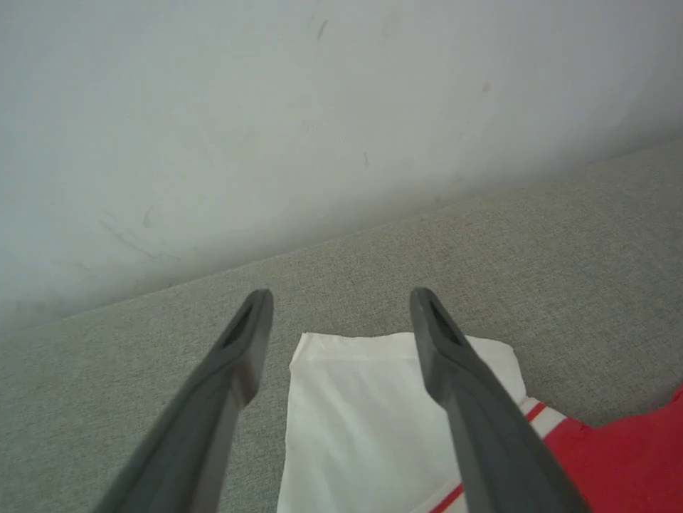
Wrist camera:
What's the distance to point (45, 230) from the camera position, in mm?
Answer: That's 356 mm.
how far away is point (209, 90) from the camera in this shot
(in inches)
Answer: It's about 11.1 in away.
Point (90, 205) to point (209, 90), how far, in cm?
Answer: Close to 17.3 cm.
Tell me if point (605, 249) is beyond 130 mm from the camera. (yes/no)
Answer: Yes
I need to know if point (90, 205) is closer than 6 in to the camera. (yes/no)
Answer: No
